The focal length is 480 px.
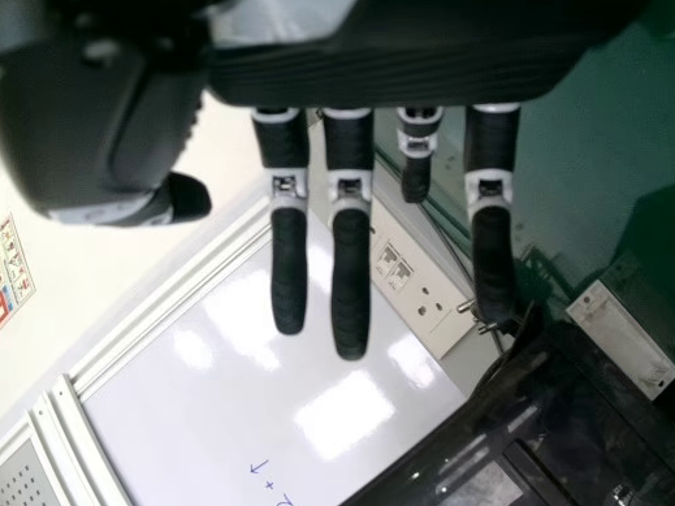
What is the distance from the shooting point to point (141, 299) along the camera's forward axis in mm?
388

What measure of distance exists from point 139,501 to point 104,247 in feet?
0.717

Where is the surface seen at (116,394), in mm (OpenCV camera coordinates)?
(-190, 122, 387)

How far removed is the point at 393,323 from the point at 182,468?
0.206m

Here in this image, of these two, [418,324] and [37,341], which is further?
[37,341]

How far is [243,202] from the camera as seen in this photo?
1.258ft

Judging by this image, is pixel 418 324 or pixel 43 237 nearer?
pixel 418 324

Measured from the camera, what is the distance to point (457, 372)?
0.306 metres

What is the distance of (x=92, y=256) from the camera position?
40.4 centimetres

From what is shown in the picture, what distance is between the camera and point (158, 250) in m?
0.392

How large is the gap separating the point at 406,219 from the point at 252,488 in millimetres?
231

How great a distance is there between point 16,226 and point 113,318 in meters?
0.162

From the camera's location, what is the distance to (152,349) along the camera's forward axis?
386 millimetres

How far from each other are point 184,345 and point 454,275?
0.721 ft

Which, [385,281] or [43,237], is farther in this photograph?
[43,237]

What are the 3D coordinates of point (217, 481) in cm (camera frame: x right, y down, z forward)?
(-9.5, 17.8, 35.2)

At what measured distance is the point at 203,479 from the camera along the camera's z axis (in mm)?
355

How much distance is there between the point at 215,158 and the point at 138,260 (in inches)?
4.25

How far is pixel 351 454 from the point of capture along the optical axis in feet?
1.073

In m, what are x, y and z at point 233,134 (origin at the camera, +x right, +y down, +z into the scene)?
(-0.089, -0.099, 0.397)

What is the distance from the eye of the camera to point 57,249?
16.33 inches
